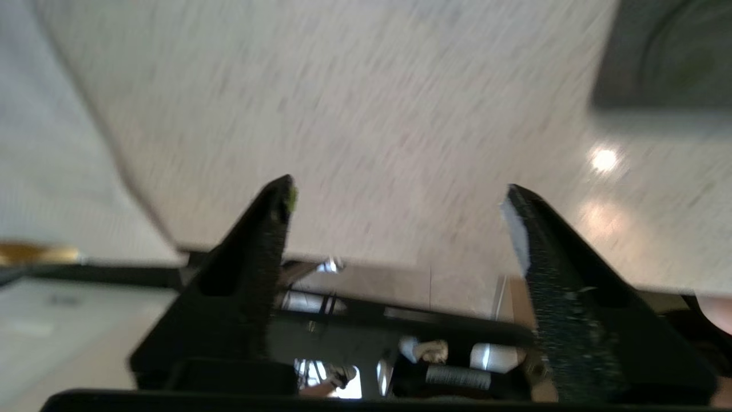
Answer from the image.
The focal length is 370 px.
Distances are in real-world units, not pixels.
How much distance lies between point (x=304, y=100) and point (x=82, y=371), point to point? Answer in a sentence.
A straight line from point (x=304, y=100) to point (x=82, y=371) would be 277 mm long.
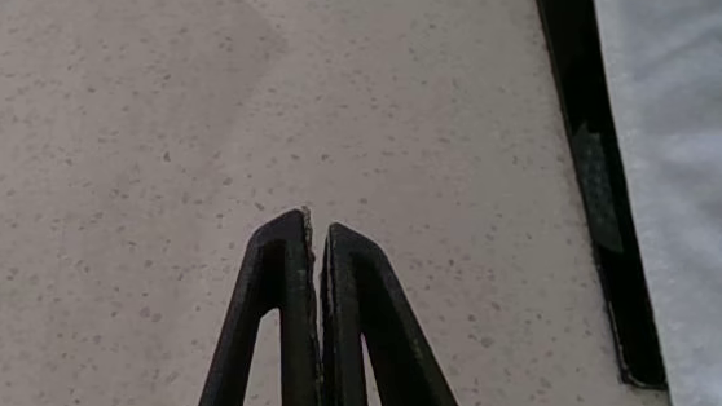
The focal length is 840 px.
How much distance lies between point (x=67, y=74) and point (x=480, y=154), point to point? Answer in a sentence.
A straight line from point (x=67, y=74) to point (x=480, y=154) would be 199 mm long.
